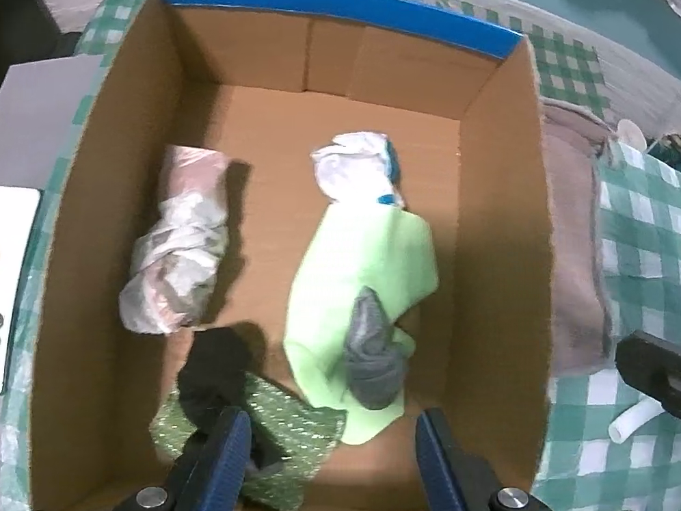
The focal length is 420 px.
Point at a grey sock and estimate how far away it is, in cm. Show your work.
Pixel: (369, 353)
Edge pixels: (374, 291), (374, 410)
Span in the image = 410 - 291 = 119 px
Real span ≈ 6.9 cm
Distance = focal length · real span / span in the image = 420 · 6.9 / 119 = 24.4 cm
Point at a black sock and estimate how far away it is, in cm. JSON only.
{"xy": [213, 367], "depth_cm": 22.4}
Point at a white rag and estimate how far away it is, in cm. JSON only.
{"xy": [355, 167], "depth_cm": 23.7}
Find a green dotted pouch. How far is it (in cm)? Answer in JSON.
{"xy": [292, 427], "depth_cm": 25.1}
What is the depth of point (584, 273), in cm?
26.9
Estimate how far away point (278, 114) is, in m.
0.289
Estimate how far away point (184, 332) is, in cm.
26.3
